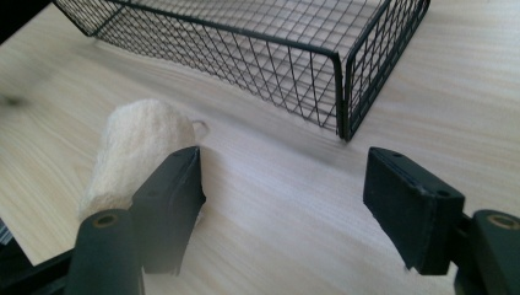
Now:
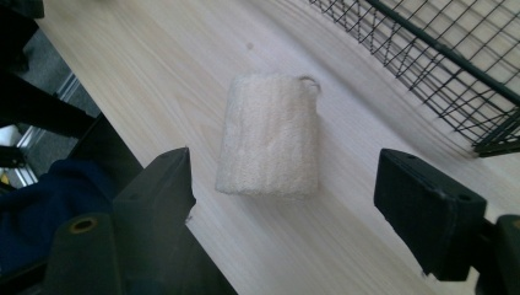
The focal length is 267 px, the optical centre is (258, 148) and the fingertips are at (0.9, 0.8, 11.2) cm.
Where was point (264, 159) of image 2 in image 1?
[123, 165]
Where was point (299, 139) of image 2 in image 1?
[165, 148]
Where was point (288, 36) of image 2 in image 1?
[179, 95]
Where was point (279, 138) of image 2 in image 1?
[142, 147]
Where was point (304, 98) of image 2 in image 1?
[173, 117]
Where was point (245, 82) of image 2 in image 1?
[116, 112]
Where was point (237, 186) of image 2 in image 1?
[90, 196]
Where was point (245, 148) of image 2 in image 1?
[106, 160]
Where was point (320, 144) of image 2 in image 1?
[207, 171]
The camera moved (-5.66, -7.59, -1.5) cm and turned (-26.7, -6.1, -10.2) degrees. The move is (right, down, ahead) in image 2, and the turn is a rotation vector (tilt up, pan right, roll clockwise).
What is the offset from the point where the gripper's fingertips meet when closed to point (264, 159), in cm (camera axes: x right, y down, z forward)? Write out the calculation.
Match in image 1: (123, 165)
Lens distortion: small
Corrected for the turn = (123, 165) rotated by (26.7, 6.1, 10.2) degrees = (156, 13)
Parallax in y = 13 − 159 = -146 px
Pixels from centre = 13 − 148 = -135 px
Depth = (focal length × move down − pixels from centre × move ahead) ÷ parallax = (267 × (-7.59) − (-135) × (-1.5)) ÷ (-146) = (-2026.53 − 202.5) ÷ (-146) = -2229.03 ÷ (-146) = 15.3 cm
Right of the camera = (x − centre x) × depth ÷ focal length = (264 − 258) × 15.3 ÷ 267 = 0.3 cm
Down from the camera = (y − centre y) × depth ÷ focal length = (159 − 148) × 15.3 ÷ 267 = 0.6 cm
Offset = (right, down, depth) − fingertips = (0.3, 0.6, 15.3) − (0.9, 0.8, 11.2) = (-0.6, -0.2, 4.1) cm
Is that point where the fingertips would close? no
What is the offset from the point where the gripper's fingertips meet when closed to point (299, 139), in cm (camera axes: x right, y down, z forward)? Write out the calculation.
Match in image 1: (165, 148)
Lens distortion: small
Corrected for the turn = (165, 148) rotated by (26.7, 6.1, 10.2) degrees = (200, 0)
Parallax in y = 0 − 139 = -139 px
Pixels from centre = 0 − 148 = -148 px
Depth = (focal length × move down − pixels from centre × move ahead) ÷ parallax = (267 × (-7.59) − (-148) × (-1.5)) ÷ (-139) = (-2026.53 − 222) ÷ (-139) = -2248.53 ÷ (-139) = 16.2 cm
Right of the camera = (x − centre x) × depth ÷ focal length = (299 − 258) × 16.2 ÷ 267 = 2.5 cm
Down from the camera = (y − centre y) × depth ÷ focal length = (139 − 148) × 16.2 ÷ 267 = -0.5 cm
Offset = (right, down, depth) − fingertips = (2.5, -0.5, 16.2) − (0.9, 0.8, 11.2) = (1.6, -1.3, 5.0) cm
Is that point where the fingertips would close? no
